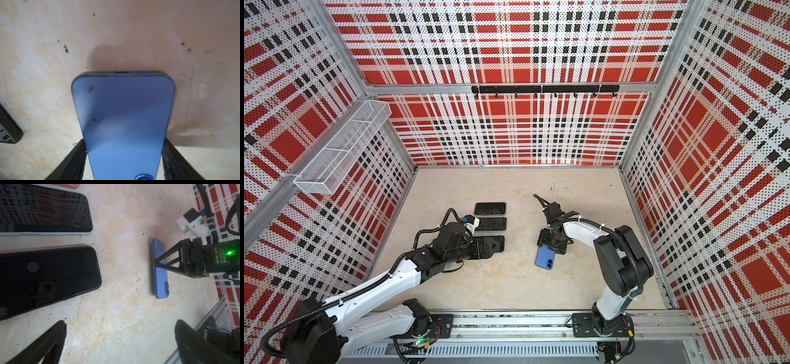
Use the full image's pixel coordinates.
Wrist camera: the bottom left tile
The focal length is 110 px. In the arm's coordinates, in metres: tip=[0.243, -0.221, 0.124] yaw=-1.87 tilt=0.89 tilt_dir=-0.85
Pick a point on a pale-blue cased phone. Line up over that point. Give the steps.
Pale-blue cased phone: pixel (27, 211)
Where the gripper would land: (81, 311)
Gap right in the picture ≈ -0.090 m
Gap up in the picture ≈ 0.132 m
Picture right, in the arm's axes = (cos(yaw), sin(yaw)) = (cos(-1.87), sin(-1.87)) = (-0.295, -0.956)
Picture up, in the arm's axes = (-sin(yaw), cos(yaw)) = (0.956, -0.295)
Move = gap right · picture right + gap up · picture up = -0.090 · (-0.295, -0.956) + 0.132 · (0.956, -0.295) = (0.153, 0.047) m
Target = tip + move = (0.243, -0.221) + (0.153, 0.047) = (0.396, -0.174) m
Distance to move = √(0.153² + 0.047²) = 0.160 m
Lined up before moving (within 0.02 m)? 0.160 ≥ 0.02, so no
